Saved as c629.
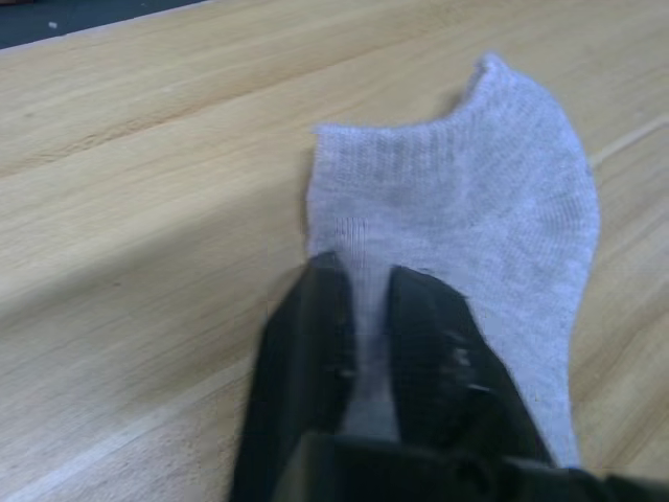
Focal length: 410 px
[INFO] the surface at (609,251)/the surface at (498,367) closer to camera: The surface at (498,367)
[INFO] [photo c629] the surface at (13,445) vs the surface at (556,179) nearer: The surface at (13,445)
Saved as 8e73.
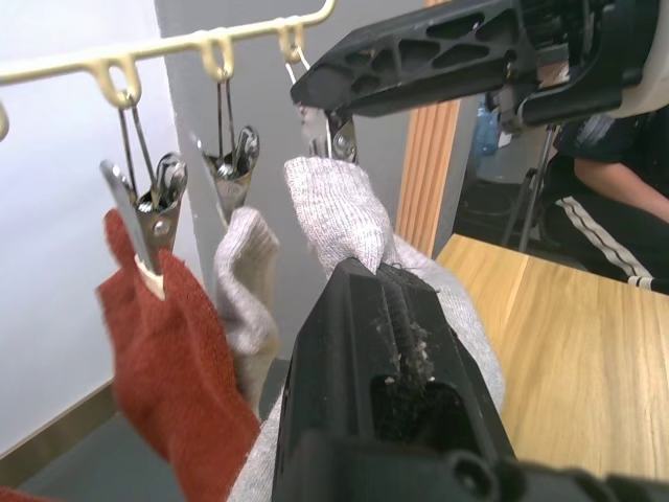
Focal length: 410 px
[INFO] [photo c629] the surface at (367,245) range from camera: 4.1 inches
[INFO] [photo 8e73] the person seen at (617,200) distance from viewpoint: 35.1 inches
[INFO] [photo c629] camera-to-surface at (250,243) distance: 4.7 inches
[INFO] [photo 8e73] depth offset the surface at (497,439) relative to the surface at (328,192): -2.0 inches
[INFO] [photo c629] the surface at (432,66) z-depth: 6.4 inches
